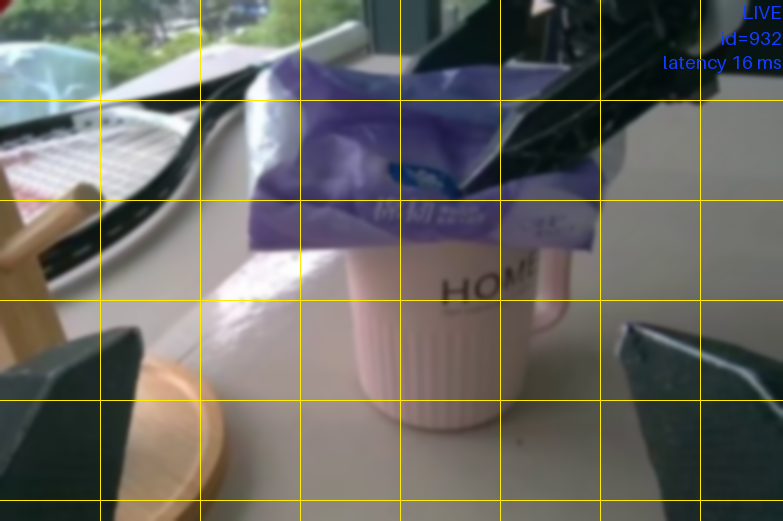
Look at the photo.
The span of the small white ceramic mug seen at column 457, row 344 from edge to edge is 6.9 centimetres.
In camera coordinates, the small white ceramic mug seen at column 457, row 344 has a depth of 25.2 centimetres.
